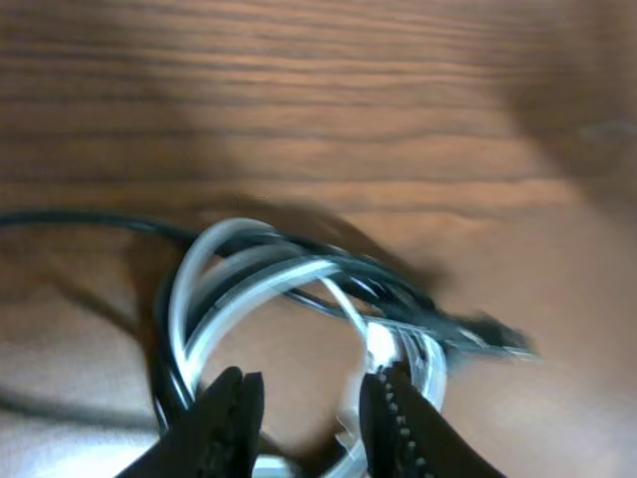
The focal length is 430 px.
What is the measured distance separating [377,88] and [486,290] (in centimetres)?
12.2

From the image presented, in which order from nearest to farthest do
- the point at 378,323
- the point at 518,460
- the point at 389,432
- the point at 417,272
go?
the point at 389,432
the point at 378,323
the point at 417,272
the point at 518,460

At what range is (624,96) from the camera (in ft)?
1.064

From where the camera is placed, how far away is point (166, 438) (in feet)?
0.207

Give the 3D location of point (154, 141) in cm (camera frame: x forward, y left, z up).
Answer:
(15.2, 5.8, 3.5)

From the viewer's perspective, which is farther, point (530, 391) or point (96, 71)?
point (530, 391)

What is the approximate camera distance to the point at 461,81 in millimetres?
234

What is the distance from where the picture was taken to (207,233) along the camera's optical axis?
158 millimetres

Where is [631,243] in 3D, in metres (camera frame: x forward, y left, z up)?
(0.318, -0.231, -0.004)

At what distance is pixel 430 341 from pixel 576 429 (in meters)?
0.170

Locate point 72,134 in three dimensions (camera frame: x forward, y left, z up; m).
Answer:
(0.139, 0.081, 0.034)

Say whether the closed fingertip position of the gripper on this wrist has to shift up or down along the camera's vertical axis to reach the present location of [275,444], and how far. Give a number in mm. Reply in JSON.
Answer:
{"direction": "down", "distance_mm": 47}

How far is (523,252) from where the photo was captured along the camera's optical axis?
0.253 m

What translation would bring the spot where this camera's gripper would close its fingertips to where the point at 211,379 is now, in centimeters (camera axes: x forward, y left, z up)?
(6.3, 3.7, -1.8)

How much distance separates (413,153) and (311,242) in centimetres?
7.4

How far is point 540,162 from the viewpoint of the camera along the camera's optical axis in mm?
267

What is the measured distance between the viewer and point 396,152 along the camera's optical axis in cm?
20.8

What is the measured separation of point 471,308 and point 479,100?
115 millimetres

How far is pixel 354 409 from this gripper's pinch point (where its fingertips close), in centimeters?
10.4

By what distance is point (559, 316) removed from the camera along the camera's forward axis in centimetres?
26.8

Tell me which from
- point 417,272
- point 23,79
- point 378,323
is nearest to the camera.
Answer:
point 23,79

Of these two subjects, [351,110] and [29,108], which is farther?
[351,110]

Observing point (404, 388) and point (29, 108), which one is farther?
point (29, 108)

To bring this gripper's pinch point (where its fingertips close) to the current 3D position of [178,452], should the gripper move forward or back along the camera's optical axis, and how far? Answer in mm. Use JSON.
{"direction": "back", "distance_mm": 35}

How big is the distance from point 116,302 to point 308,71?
12.1cm

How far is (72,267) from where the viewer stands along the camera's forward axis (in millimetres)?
137

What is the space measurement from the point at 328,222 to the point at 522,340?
0.475ft
